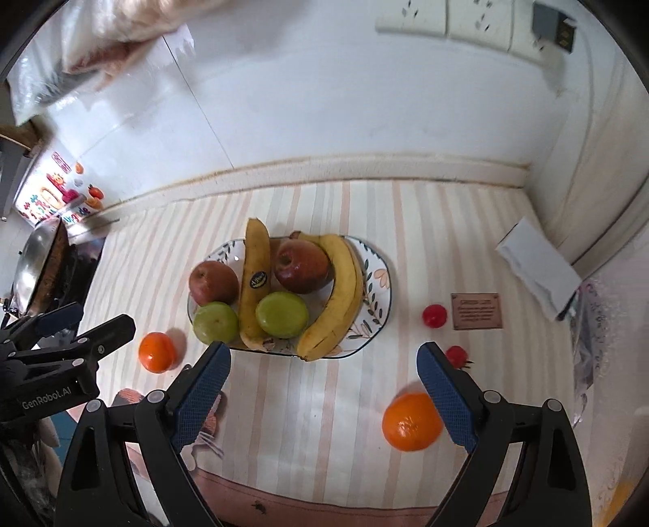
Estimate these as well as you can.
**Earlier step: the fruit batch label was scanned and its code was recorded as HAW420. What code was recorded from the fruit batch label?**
The recorded batch code was HAW420.

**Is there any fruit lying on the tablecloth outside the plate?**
Yes, some fruit is lying directly on the tablecloth.

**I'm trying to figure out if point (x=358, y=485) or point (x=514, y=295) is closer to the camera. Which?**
point (x=358, y=485)

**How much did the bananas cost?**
The photo doesn't show a price, so I can't tell how much the bananas cost.

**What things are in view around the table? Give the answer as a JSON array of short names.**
["patterned plate", "bananas", "red apples", "green round fruits", "orange fruits", "small red tomatoes", "brown card", "folded white paper", "striped tablecloth", "pan or pot with metal lid", "wall sockets", "black gripper arms"]

